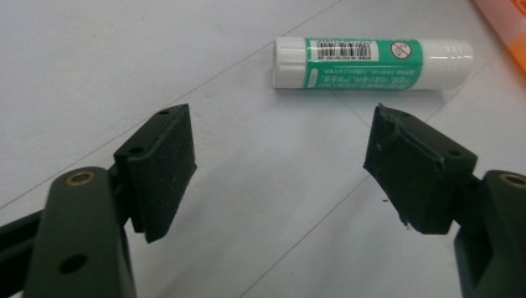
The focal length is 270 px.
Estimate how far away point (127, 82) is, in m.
0.145
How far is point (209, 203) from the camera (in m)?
0.121
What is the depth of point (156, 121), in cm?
8.8
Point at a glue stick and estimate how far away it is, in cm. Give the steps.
Location: (318, 63)
Edges: (274, 62), (472, 65)
Span in the image = sqrt((472 - 274)**2 + (65 - 62)**2) = 198 px
Real span ~ 9.7 cm
Distance from the camera = focal length * real span / span in the image = 270 * 9.7 / 198 = 13.2 cm
